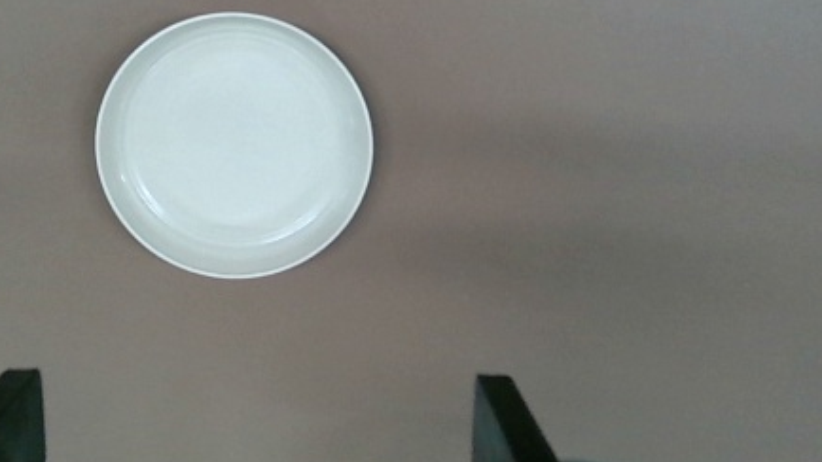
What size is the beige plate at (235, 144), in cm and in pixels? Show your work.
True span ~ 20.0 cm
Edge pixels: (95, 146), (374, 146)
Span in the image = 374 - 95 = 279 px
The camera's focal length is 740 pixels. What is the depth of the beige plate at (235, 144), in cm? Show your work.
Depth = focal length * true span / span in the image = 740 * 20.0 / 279 = 53.0 cm
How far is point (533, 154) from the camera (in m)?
0.556
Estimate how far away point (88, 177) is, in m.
0.552
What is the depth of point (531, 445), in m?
0.118
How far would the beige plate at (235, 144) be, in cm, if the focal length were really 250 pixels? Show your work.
Depth = focal length * true span / span in the image = 250 * 20.0 / 279 = 17.9 cm
